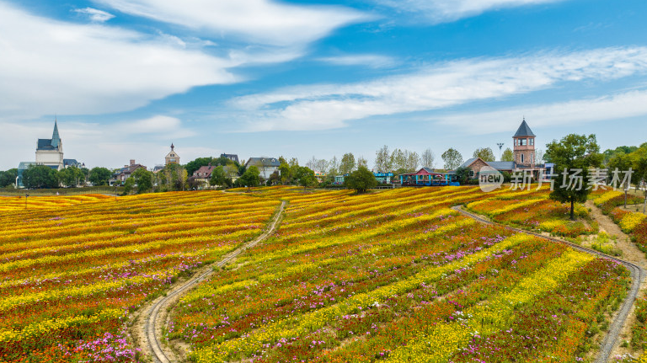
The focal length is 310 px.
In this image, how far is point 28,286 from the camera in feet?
73.7

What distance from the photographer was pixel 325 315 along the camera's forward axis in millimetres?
17477

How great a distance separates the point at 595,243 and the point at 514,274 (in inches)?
544

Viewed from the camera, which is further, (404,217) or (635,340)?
(404,217)

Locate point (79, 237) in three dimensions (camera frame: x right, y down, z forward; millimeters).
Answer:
(-29603, 6790, 38213)

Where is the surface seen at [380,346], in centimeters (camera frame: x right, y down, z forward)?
(264, 766, 1437)

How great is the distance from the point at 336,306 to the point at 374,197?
52.0 m

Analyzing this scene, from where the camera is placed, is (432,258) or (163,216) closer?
(432,258)

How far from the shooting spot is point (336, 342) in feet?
49.7

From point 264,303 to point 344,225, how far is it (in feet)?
74.3

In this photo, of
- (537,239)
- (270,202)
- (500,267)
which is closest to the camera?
(500,267)

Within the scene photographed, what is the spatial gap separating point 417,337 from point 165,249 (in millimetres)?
26951

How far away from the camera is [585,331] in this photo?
15280mm

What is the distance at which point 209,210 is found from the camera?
197 feet

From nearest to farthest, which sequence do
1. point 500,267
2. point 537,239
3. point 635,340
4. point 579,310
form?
point 635,340 → point 579,310 → point 500,267 → point 537,239

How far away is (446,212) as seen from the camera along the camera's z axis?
43773mm

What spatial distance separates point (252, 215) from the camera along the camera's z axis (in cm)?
5366

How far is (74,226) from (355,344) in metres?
47.1

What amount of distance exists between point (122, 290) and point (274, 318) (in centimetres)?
1209

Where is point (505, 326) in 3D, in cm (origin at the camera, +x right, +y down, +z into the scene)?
(931, 741, 1571)

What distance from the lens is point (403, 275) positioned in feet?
73.8

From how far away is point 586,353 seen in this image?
13949 mm

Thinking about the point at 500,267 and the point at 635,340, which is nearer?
the point at 635,340
